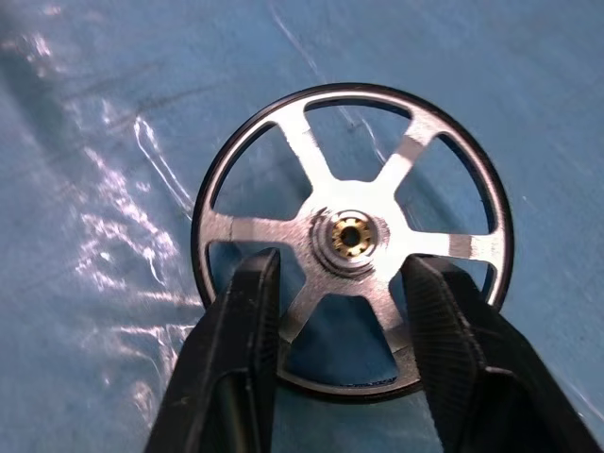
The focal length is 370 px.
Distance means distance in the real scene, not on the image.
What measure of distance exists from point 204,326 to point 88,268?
0.220 feet

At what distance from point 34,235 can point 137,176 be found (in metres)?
0.036

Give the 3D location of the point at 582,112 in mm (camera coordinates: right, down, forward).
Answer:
(127, -51, 165)

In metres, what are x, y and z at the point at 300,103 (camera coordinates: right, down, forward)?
(0.000, -0.032, 0.095)

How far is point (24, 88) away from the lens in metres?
0.133

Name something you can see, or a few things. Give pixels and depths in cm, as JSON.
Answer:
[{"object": "spoked rotor", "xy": [351, 237], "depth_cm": 9.3}]

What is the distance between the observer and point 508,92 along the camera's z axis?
163 millimetres

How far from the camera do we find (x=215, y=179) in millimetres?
95

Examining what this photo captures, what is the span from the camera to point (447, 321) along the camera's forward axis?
0.227 feet

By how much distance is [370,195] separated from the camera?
0.093 metres

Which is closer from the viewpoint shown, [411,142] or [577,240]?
[411,142]

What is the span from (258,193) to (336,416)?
74 millimetres

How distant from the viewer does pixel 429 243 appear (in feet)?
0.306

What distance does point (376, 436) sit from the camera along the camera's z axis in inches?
4.02

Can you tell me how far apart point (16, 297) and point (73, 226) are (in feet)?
0.084

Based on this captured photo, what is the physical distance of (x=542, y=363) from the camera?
0.061 meters

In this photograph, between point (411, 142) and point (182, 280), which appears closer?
point (411, 142)

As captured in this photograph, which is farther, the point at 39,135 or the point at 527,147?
the point at 527,147
